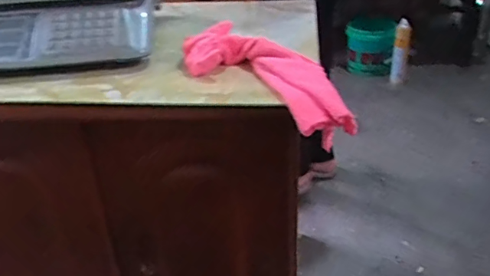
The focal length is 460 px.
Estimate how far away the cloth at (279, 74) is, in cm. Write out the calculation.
Endpoints: (187, 37), (356, 132)
True size ≈ 28.4 cm
Size in pixels = √((356 − 187)² + (132 − 37)²) = 194 px
Depth = focal length × true size / size in pixels = 460 × 28.4 / 194 = 67.3 cm
